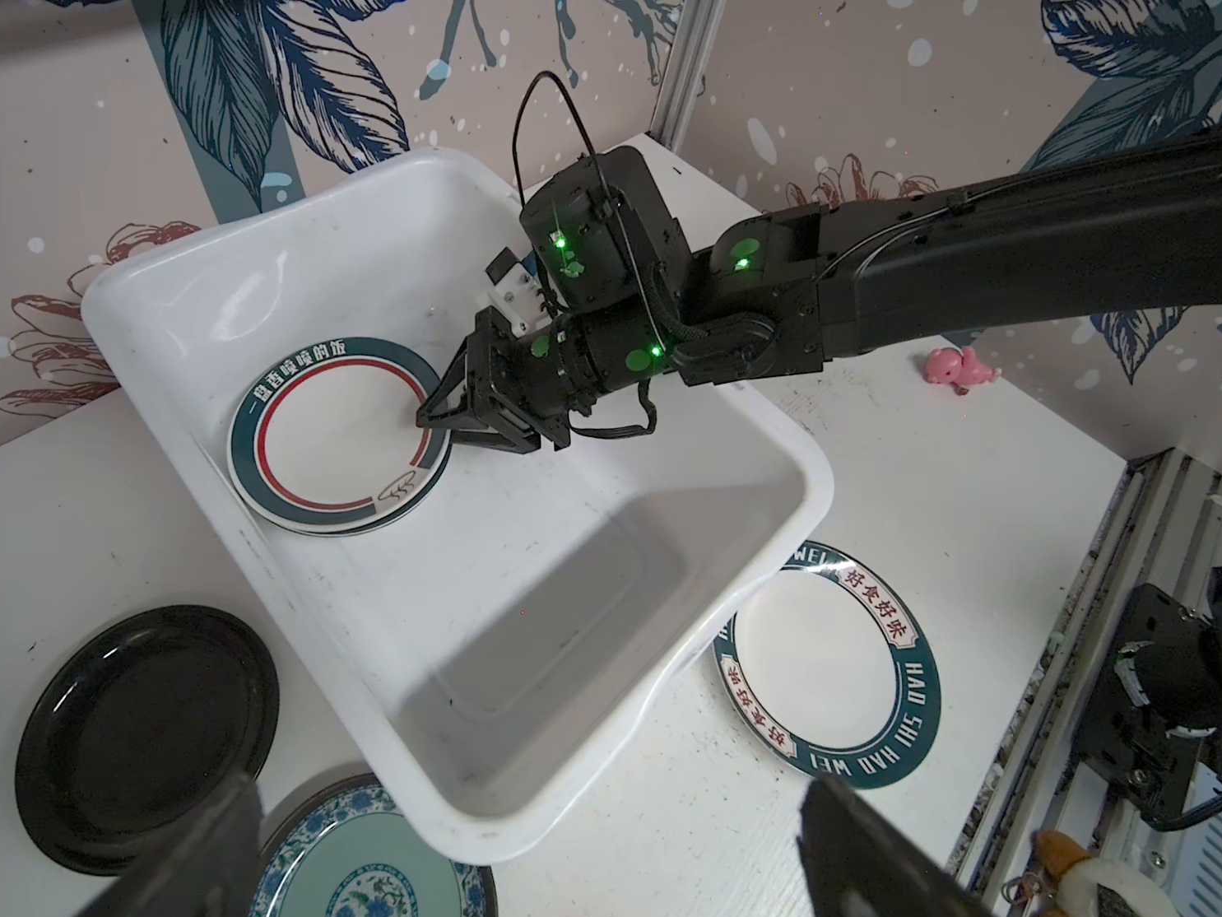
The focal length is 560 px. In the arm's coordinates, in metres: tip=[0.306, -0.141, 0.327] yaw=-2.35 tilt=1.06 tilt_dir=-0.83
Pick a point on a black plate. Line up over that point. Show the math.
Black plate: pixel (156, 711)
Spot straight below the gripper: (487, 850)
Gap right in the picture ≈ -0.218 m
Gap up in the picture ≈ 0.078 m
Picture right, in the arm's axes = (cos(yaw), sin(yaw)) = (cos(-2.35), sin(-2.35)) = (-0.703, -0.711)
Picture up, in the arm's axes = (-sin(yaw), cos(yaw)) = (0.711, -0.703)
Move = gap right × picture right + gap up × picture up = -0.218 × (-0.703, -0.711) + 0.078 × (0.711, -0.703) = (0.209, 0.100) m
New position = tip + move = (0.306, -0.141) + (0.209, 0.100) = (0.515, -0.041) m
Distance to move = √(0.209² + 0.100²) = 0.232 m
Lined up already (within 0.02 m)? 0.232 ≥ 0.02, so no
